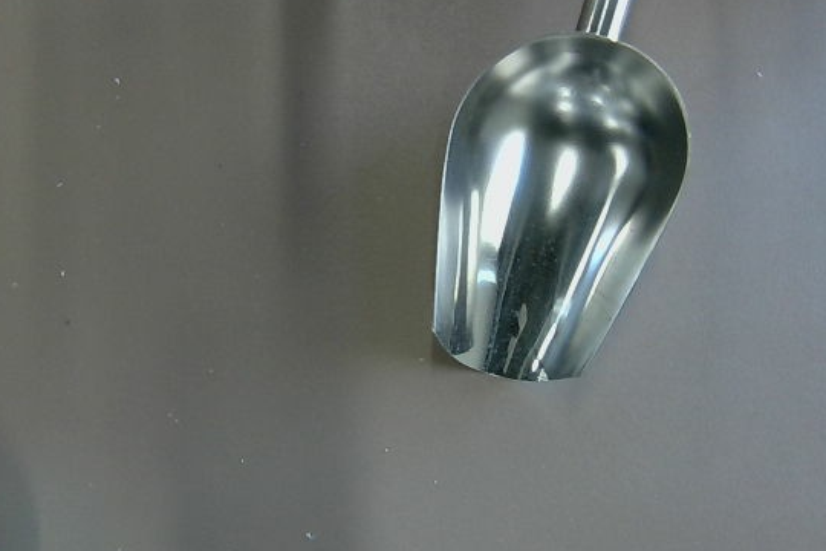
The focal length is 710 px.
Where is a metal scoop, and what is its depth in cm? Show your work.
Position in the image: (568, 143)
Opposite edges: (449, 134), (684, 170)
Size in the image = sqrt((684 - 449)^2 + (170 - 134)^2) = 238 px
True size ≈ 9.7 cm
Depth = focal length * true size / size in the image = 710 * 9.7 / 238 = 28.9 cm
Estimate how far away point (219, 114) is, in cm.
33.6
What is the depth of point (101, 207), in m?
0.337
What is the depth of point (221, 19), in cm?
33.7
